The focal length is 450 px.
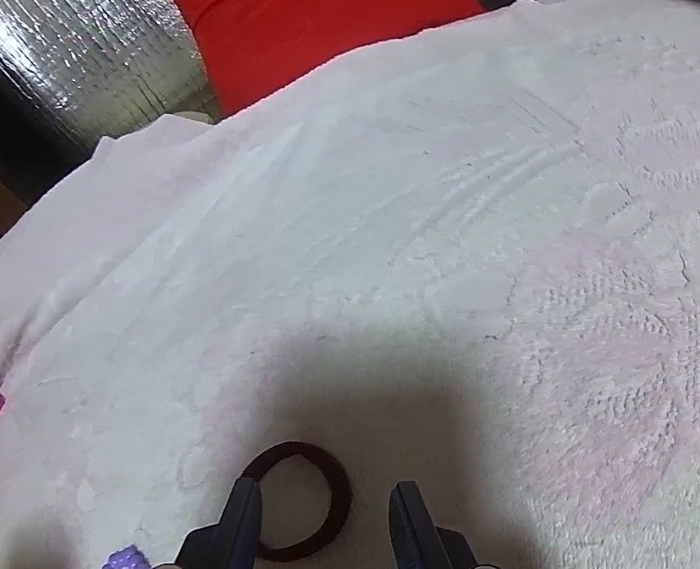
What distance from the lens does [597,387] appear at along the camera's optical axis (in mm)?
138

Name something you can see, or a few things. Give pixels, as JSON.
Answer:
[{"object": "bangle", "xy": [340, 488]}, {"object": "purple bracelet", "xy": [123, 564]}]

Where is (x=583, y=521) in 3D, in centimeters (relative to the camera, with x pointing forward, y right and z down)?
(11.1, 7.4, 6.8)

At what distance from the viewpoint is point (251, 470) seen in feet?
0.584

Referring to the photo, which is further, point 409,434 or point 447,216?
point 447,216

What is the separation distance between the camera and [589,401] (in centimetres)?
13.6

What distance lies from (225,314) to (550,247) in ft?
0.588

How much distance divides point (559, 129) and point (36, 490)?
0.433 meters

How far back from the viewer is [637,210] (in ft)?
0.581

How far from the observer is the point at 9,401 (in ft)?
1.314

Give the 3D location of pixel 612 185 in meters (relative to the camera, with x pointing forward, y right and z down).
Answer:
(0.193, 0.129, -0.055)

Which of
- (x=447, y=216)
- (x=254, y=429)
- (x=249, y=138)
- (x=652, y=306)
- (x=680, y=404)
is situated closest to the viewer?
(x=680, y=404)

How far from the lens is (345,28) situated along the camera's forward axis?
537 mm

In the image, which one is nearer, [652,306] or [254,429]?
[652,306]

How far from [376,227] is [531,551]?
176 millimetres

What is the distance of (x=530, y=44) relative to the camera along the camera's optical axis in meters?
0.335

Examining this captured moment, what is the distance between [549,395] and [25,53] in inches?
40.39

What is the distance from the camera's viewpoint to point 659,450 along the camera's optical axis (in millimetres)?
113
